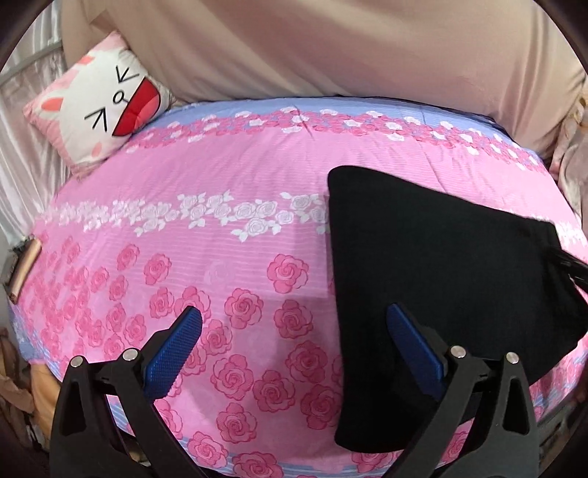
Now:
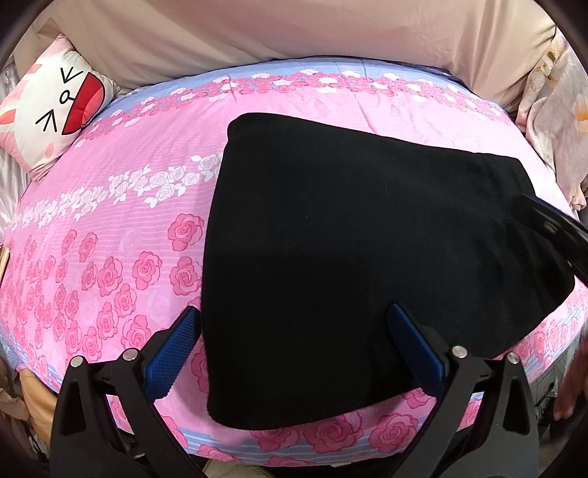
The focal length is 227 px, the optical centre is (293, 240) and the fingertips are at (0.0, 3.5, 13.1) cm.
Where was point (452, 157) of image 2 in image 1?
[508, 220]
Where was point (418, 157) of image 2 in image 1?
[484, 220]
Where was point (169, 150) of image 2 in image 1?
[252, 180]
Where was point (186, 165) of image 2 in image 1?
[277, 201]
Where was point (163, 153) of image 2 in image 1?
[245, 183]
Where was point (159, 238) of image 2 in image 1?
[258, 277]
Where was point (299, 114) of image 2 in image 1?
[379, 163]
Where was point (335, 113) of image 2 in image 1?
[410, 165]
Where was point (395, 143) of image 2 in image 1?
[468, 206]
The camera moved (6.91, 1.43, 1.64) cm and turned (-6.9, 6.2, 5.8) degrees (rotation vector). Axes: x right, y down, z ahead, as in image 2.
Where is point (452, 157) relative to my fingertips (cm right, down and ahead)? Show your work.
In image 1: (508, 220)
Lens distortion: too large to triangulate
Depth by eye ≈ 16.5 cm
Right of the camera ≈ 15.2 cm
Down from the camera ≈ -7.8 cm
From the fingertips = (right, down, depth) - fingertips = (15.2, -7.8, 16.5) - (0.0, 3.5, 13.1) = (15.2, -11.3, 3.4) cm
Would the fingertips close on that exact spot? no
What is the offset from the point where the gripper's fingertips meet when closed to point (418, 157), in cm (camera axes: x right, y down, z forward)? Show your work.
In image 1: (484, 220)
Lens distortion: too large to triangulate
Depth by eye ≈ 16.2 cm
Right of the camera ≈ 10.7 cm
Down from the camera ≈ -7.0 cm
From the fingertips = (right, down, depth) - fingertips = (10.7, -7.0, 16.2) - (0.0, 3.5, 13.1) = (10.7, -10.5, 3.1) cm
Would the fingertips close on that exact spot? no
